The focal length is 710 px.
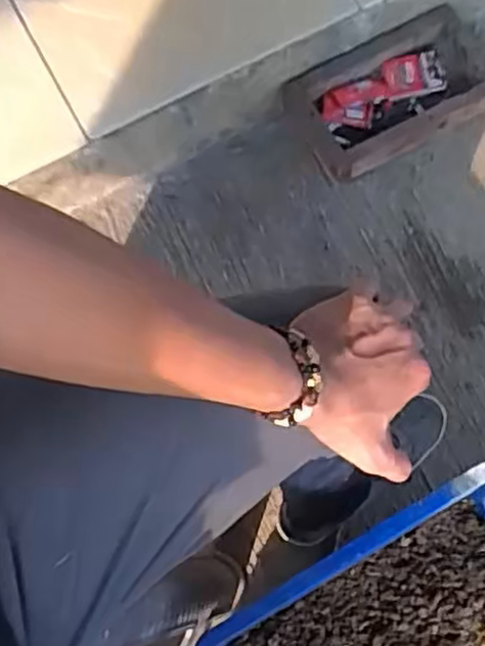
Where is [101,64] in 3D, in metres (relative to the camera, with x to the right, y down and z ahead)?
(-0.179, -0.325, 1.062)

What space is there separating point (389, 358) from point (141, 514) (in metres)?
0.184

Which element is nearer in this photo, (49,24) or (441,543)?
(441,543)

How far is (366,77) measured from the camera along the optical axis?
1.114 meters

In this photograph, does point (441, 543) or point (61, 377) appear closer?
point (61, 377)

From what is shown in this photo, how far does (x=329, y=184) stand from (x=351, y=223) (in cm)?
6.5

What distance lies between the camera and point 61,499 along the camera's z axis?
0.391 m

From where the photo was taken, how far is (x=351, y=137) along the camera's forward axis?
1.099m

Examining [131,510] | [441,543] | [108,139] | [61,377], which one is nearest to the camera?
[61,377]

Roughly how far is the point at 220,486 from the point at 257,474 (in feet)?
0.083

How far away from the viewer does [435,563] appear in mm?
695

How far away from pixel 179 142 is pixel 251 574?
2.005 feet

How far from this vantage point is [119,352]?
0.326 metres

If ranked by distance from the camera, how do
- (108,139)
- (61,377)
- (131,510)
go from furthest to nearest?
(108,139) → (131,510) → (61,377)

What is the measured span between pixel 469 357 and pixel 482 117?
365mm

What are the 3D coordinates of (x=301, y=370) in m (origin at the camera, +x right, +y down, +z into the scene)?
(0.034, 0.029, 0.409)

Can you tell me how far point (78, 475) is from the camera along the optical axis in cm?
39.1

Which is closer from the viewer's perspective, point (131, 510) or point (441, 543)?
point (131, 510)

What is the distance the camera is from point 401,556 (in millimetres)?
701

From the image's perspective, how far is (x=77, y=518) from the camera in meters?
0.394

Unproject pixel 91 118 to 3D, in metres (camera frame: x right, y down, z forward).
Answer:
(-0.192, -0.255, 1.043)

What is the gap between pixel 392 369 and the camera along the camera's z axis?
0.458 meters

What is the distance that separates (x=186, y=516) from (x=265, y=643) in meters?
0.306
